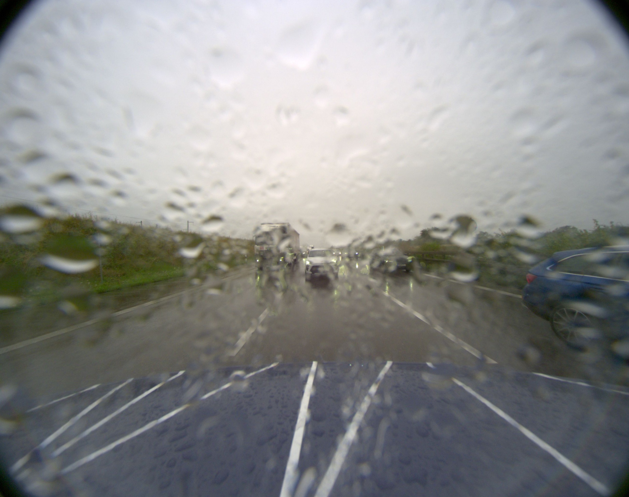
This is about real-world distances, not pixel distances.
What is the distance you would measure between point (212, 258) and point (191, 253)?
11.5 ft

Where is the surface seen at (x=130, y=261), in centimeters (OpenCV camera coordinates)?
(-1328, 75, 1586)

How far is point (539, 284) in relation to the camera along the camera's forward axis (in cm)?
367

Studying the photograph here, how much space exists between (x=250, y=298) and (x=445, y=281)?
32.2 feet

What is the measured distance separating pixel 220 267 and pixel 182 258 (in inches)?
156

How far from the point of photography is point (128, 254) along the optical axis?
1566 centimetres

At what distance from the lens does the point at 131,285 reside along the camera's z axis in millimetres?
10682

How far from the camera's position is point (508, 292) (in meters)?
4.20

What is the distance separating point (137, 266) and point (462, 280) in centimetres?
2000

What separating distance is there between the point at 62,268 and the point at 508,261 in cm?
2037

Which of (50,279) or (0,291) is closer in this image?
(0,291)

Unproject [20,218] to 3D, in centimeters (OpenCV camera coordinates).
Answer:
(-1713, -187, 1282)

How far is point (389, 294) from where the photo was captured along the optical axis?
25.6 feet

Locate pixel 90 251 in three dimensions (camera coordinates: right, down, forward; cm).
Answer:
(-1355, 3, 1329)

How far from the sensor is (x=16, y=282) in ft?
29.8

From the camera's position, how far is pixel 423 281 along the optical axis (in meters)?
10.4

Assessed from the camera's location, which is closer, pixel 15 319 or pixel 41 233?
pixel 15 319

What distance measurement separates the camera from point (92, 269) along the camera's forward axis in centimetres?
1226

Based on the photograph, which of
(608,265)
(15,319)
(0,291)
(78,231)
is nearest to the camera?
(608,265)

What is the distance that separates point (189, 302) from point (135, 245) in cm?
1389

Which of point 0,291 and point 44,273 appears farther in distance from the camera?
point 44,273

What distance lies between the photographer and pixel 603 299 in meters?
2.79

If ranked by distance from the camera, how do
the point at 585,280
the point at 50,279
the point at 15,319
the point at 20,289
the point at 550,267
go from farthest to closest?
the point at 50,279 > the point at 20,289 > the point at 15,319 > the point at 550,267 > the point at 585,280
